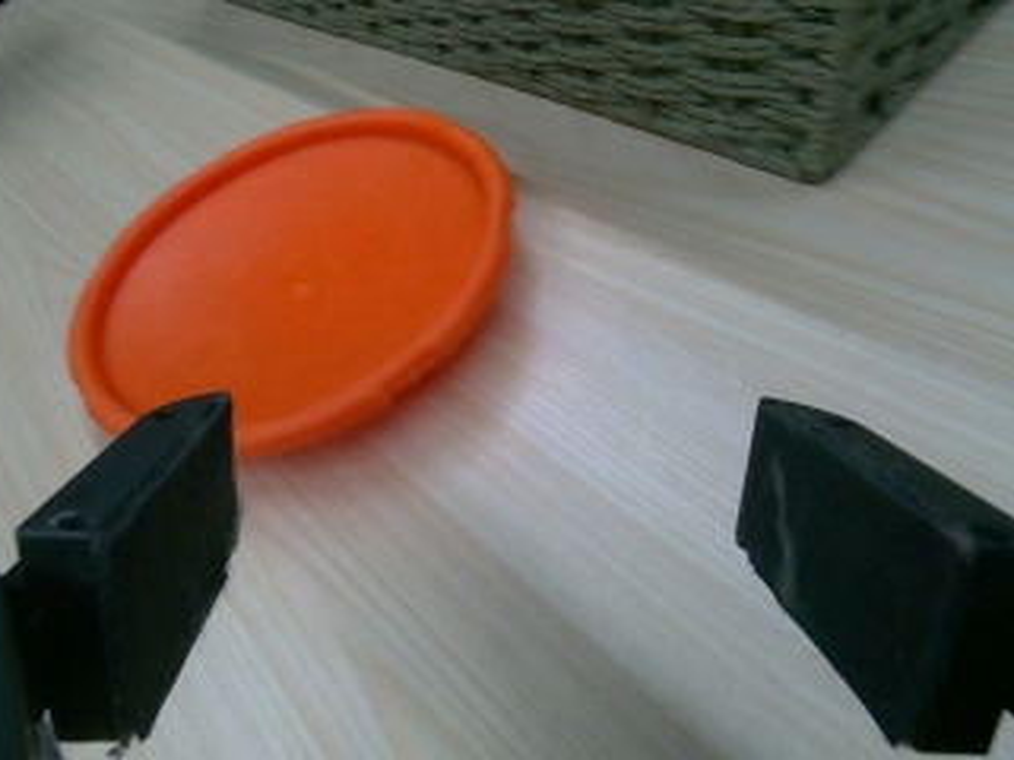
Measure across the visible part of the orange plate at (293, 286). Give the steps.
Physical size: about 14.5 cm
Edges: (83, 393), (509, 181)
Size in the image = sqrt((509 - 83)^2 + (393 - 181)^2) = 476 px
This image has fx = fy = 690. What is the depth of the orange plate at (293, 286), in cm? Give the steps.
Depth = focal length * physical size / size in the image = 690 * 14.5 / 476 = 21.0 cm
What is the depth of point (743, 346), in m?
0.175
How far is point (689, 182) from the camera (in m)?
0.214
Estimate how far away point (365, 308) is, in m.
0.218
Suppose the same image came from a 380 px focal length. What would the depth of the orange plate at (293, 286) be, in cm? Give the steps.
Depth = focal length * physical size / size in the image = 380 * 14.5 / 476 = 11.6 cm
